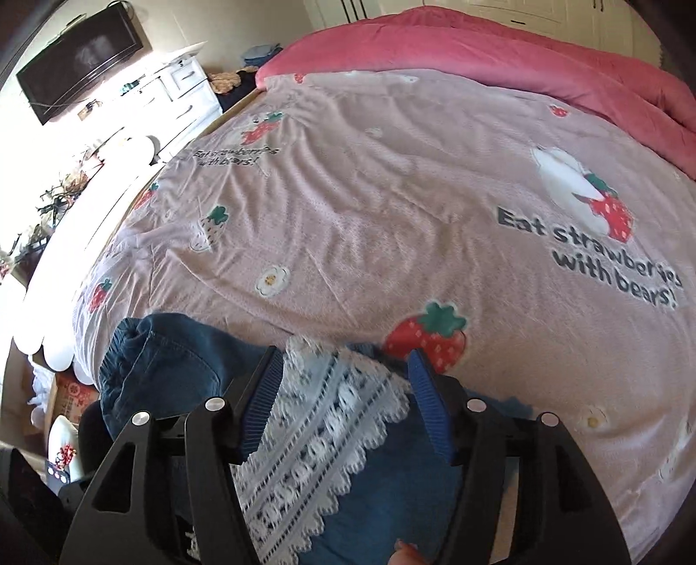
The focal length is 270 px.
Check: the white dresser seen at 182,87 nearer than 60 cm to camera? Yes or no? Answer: No
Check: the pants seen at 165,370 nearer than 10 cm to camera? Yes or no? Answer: No
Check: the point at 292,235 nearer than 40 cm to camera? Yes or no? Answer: Yes
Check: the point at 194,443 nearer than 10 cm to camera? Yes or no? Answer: Yes
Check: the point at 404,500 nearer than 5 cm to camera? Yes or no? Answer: No
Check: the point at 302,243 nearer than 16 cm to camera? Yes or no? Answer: No
